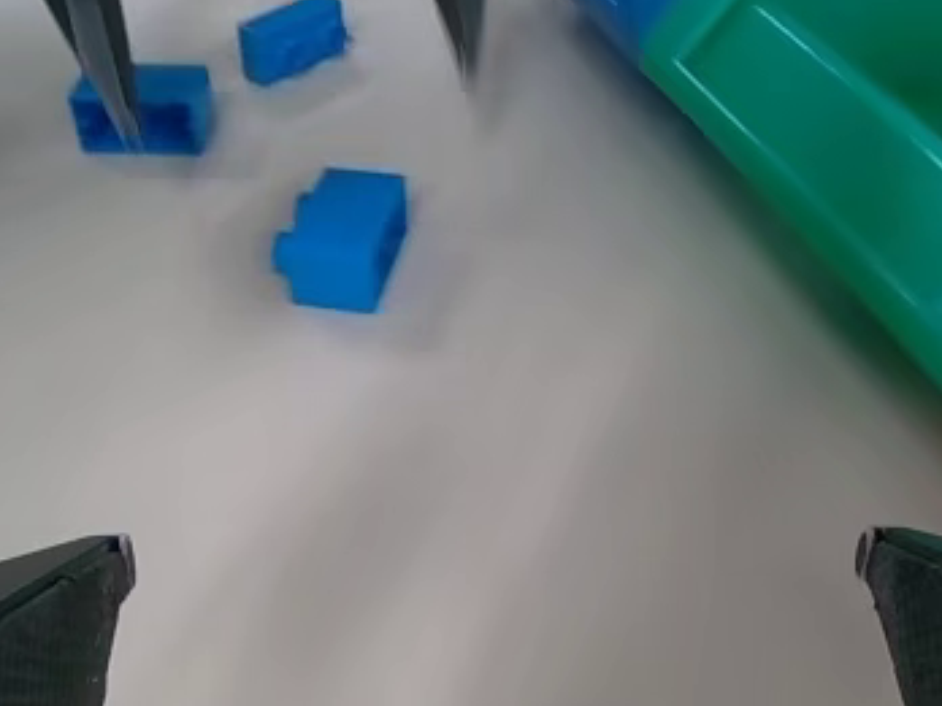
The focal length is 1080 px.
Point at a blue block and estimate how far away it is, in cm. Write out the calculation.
Position in the image: (337, 252)
Edges: (331, 306), (349, 172)
Apparent size = √((349 − 331)² + (306 − 172)²) = 135 px
Physical size ≈ 3.0 cm
Depth = focal length × physical size ÷ apparent size = 1080 × 3.0 ÷ 135 = 24.0 cm
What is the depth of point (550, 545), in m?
0.190
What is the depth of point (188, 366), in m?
0.224
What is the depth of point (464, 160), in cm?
27.4
